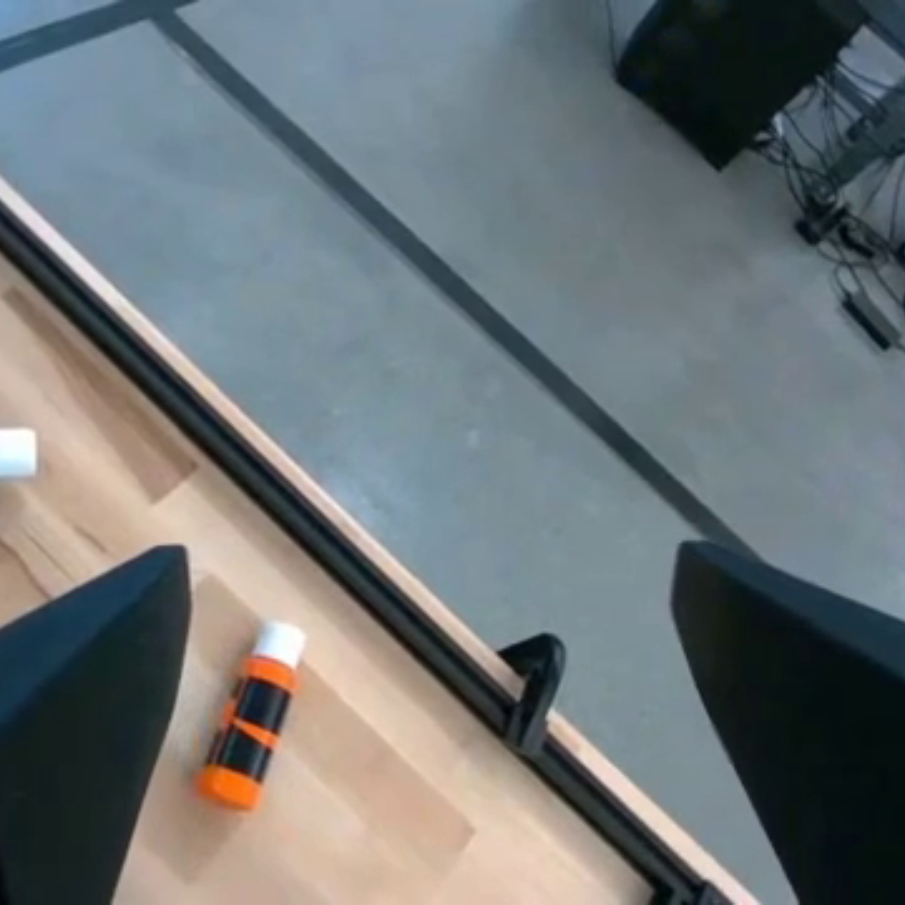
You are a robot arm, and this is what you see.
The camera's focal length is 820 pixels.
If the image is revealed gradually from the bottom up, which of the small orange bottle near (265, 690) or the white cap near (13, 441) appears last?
the white cap
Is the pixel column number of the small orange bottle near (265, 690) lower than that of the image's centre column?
yes
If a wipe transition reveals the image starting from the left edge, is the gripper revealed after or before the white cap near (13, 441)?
after
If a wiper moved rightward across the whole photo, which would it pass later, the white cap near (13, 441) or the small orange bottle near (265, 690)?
the small orange bottle
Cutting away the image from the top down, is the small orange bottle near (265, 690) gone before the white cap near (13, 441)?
no
